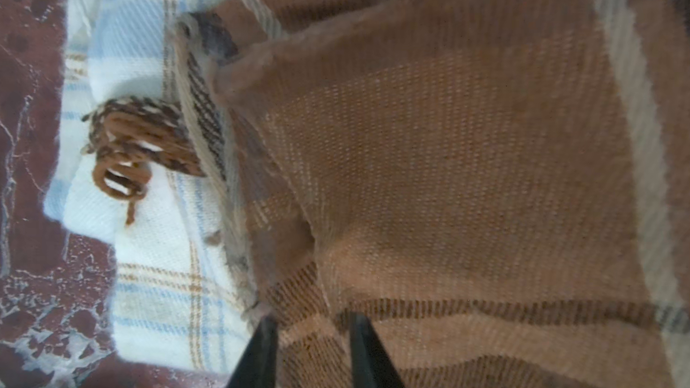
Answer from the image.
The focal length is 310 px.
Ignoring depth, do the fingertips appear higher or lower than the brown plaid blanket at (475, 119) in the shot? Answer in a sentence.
The fingertips are lower in the shot.

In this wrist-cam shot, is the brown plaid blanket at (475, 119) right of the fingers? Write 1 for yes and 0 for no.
1

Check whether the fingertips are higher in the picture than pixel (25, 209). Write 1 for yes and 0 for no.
0.

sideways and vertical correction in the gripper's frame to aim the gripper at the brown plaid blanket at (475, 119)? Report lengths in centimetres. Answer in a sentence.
The in-plane displacement from the gripper axis to the brown plaid blanket at (475, 119) amounts to 5.1 centimeters to the right and 5.2 centimeters up.

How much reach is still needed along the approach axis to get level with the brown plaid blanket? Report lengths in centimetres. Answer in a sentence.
In the pointing direction, the distance still to close between the jaws and the brown plaid blanket is 3.2 centimeters.

